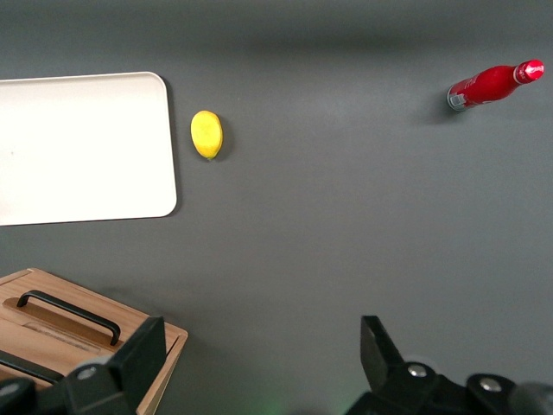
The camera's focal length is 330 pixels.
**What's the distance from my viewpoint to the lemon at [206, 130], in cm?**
~58.7 centimetres

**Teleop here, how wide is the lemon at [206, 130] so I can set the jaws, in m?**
~0.054 metres

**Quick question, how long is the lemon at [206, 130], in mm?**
~84 millimetres

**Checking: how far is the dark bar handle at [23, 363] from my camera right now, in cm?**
~40.6 centimetres

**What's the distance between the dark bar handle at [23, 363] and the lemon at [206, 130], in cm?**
~41.8 centimetres

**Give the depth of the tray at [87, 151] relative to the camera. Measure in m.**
~0.626 metres

